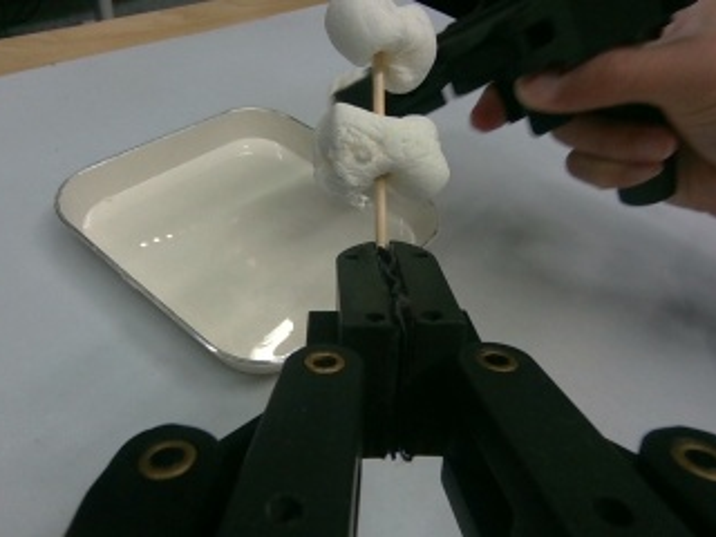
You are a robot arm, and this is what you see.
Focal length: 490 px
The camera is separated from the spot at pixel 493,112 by 22 centimeters.
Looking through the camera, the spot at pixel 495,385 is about 7 centimeters away.
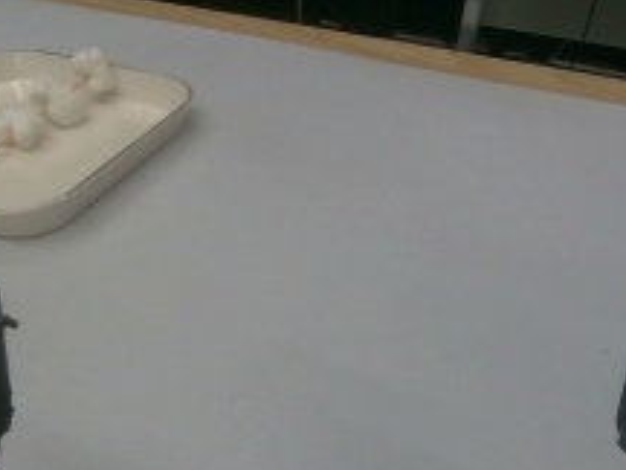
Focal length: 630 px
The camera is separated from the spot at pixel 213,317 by 23 centimeters.
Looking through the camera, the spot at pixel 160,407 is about 19 centimeters away.
